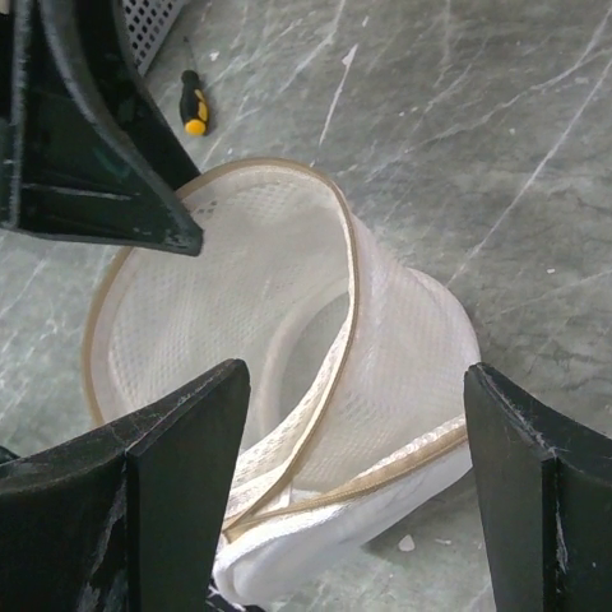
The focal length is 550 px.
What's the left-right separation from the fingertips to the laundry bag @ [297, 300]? 4.6 centimeters to the left
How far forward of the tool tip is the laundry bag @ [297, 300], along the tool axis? 14.8 centimeters
